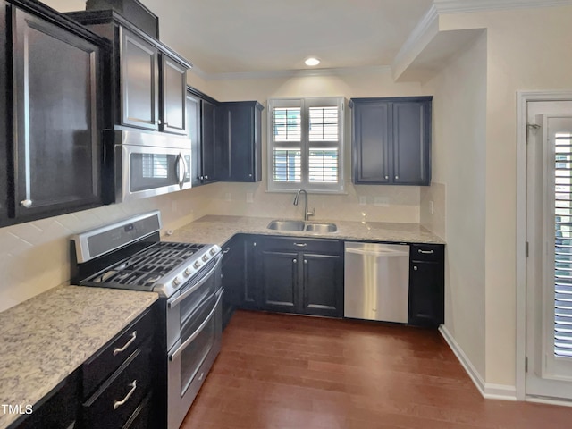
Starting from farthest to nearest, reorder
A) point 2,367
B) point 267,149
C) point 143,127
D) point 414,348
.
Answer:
1. point 267,149
2. point 414,348
3. point 143,127
4. point 2,367

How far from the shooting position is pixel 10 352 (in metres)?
1.16

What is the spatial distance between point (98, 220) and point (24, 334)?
93cm

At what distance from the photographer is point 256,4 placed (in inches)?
87.4

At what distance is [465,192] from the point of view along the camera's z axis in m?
2.49

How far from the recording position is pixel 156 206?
288cm

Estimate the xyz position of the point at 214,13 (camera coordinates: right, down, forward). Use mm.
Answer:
(-533, -1506, 2352)

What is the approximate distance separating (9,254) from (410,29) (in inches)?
122

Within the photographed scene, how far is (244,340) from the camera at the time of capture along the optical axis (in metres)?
2.88

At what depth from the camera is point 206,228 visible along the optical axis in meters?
3.37

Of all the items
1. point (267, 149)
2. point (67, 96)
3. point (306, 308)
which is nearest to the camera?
point (67, 96)

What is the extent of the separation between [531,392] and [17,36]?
3.40m

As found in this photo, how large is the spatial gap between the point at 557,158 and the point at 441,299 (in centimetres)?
155

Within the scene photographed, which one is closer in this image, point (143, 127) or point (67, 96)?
point (67, 96)

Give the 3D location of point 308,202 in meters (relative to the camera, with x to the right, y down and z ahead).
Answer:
(0.29, -0.15, 3.93)

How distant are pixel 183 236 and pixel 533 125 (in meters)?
2.88

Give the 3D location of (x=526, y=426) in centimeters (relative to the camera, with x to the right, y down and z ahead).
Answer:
(147, 130, 191)

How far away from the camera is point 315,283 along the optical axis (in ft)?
10.7

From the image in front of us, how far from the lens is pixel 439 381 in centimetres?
233

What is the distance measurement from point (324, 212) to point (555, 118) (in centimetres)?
234

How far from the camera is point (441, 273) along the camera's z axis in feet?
9.77

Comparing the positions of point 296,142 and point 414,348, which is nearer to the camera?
point 414,348

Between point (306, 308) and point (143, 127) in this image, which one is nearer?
point (143, 127)
